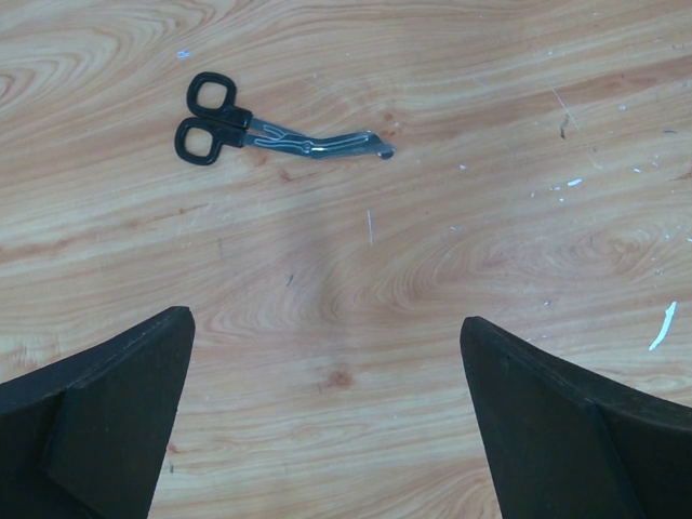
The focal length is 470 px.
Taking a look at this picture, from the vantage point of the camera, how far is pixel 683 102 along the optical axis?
0.29 meters

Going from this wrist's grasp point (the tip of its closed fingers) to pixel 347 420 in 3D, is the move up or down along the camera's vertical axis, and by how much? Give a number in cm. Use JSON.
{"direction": "down", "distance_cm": 8.9}

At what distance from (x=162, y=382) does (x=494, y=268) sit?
0.23 m

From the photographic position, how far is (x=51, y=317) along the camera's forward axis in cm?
32.8

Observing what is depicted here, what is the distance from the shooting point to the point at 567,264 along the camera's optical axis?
30.2 centimetres

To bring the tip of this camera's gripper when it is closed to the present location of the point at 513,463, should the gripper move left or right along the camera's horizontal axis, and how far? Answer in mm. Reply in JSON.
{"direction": "right", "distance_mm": 45}

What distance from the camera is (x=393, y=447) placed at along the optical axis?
0.31 meters

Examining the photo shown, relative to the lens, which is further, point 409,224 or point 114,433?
point 409,224

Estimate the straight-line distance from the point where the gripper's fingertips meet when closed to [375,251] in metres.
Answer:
0.17

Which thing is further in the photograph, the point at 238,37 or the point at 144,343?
the point at 238,37

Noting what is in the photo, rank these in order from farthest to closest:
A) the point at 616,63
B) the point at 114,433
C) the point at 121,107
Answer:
the point at 121,107, the point at 616,63, the point at 114,433

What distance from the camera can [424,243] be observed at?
308 mm

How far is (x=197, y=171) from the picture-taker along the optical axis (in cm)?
31.7

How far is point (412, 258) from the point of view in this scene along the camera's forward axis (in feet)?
1.01

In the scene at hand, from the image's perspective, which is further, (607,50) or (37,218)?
(37,218)

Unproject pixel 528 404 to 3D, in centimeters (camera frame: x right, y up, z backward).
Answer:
(3.9, -3.1, -10.0)

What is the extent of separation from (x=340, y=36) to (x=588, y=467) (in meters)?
0.30

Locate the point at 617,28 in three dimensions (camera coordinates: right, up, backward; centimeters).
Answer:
(16.9, 14.4, -29.6)

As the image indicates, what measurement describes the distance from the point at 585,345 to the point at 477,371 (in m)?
0.21

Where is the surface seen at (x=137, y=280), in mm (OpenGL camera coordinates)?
(-147, -15, -322)

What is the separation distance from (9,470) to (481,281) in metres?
0.28

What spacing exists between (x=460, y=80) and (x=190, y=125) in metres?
0.18

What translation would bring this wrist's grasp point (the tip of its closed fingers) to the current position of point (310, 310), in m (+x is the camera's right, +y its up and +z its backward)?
(-0.017, -0.015, -0.165)

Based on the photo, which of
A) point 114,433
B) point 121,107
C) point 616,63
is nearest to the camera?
point 114,433

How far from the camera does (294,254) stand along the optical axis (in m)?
0.31

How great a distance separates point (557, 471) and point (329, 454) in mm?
252

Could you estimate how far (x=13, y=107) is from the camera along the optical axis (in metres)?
0.33
